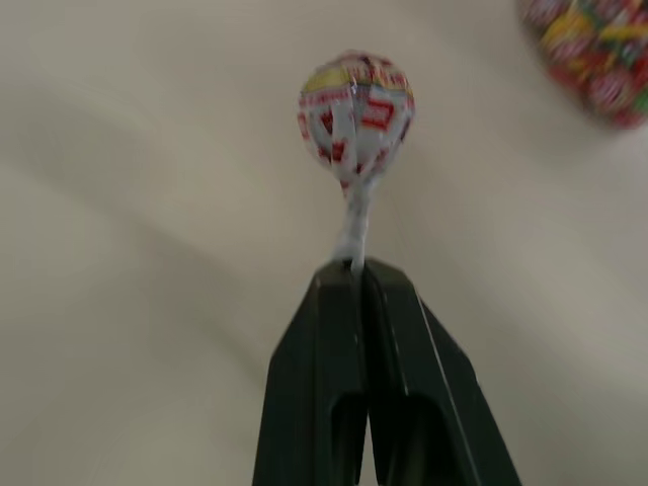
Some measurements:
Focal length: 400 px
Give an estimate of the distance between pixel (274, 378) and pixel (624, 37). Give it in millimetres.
Roughly 286 mm

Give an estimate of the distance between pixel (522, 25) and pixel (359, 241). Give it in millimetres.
Roughly 212 mm

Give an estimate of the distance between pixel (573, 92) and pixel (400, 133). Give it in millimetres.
Roughly 196 mm

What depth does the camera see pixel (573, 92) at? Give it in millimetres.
Roughly 237 mm

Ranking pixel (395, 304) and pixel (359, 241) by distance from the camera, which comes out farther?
Pixel (359, 241)

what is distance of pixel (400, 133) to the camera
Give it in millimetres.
Roughly 104 mm

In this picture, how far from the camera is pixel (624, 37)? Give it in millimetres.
Roughly 231 mm

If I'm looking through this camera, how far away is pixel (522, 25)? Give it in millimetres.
Roughly 234 mm

